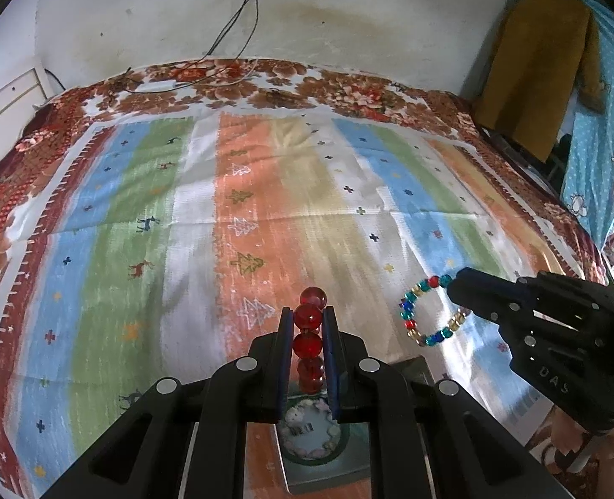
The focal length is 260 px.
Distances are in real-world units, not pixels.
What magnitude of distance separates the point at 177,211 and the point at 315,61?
2.965ft

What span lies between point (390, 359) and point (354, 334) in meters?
0.053

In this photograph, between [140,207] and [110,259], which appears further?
[140,207]

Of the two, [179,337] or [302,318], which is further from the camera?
[179,337]

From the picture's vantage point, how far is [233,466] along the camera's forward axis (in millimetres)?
37

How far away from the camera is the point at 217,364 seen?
22.7 centimetres

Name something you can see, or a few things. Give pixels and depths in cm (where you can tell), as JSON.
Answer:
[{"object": "grey tray", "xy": [324, 477]}, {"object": "red round-bead bracelet", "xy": [307, 337]}, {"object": "striped bedspread", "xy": [176, 228], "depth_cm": 33.0}]

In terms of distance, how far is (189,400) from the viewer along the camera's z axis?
0.060 metres

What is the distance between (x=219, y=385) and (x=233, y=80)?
932 mm

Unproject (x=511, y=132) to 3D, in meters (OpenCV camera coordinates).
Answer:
(0.899, -0.520, 0.789)

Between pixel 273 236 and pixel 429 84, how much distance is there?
1.235m

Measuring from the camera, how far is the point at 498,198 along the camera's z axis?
626 millimetres

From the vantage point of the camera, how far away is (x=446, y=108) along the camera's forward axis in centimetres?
93.8

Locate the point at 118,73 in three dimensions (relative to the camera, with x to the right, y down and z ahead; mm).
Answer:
(-740, -696, 631)

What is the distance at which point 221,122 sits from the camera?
54.7 centimetres

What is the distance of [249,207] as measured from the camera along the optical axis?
1.267ft

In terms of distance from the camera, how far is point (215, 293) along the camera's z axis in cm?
28.0
